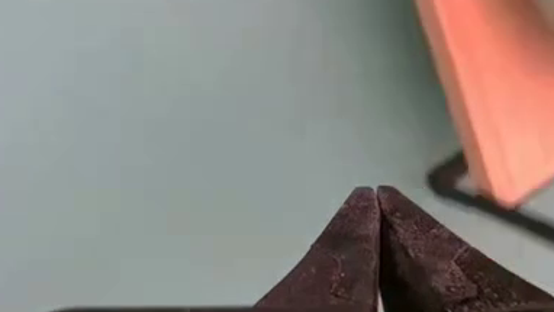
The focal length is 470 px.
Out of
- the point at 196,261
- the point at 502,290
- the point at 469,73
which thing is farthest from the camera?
the point at 196,261

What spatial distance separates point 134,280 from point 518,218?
0.14 metres

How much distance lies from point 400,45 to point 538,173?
0.08 metres

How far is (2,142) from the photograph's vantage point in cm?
16.1

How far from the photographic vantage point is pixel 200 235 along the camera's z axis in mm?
188

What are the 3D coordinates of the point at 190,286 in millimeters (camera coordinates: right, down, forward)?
(-33, 51, 192)

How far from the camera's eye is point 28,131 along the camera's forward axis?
6.39 inches

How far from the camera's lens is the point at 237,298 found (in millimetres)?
199

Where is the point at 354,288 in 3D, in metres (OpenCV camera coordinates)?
(0.010, 0.017, 0.061)

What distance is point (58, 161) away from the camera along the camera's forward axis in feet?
0.55

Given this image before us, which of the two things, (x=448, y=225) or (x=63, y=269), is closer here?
(x=63, y=269)

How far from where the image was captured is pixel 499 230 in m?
0.24

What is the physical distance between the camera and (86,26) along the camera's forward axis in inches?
6.31

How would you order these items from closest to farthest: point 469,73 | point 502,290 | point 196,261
point 502,290
point 469,73
point 196,261

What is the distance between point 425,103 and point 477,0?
6.0 cm

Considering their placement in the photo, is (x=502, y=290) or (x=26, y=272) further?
(x=26, y=272)

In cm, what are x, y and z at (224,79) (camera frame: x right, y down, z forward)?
(-1.9, -2.9, 17.8)

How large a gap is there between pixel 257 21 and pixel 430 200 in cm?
11.5

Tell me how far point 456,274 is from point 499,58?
0.12 metres

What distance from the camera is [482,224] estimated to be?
23.2cm

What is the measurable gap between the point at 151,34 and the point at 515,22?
5.14 inches

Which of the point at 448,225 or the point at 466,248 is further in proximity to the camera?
the point at 448,225

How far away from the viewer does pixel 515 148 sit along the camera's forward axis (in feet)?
0.56
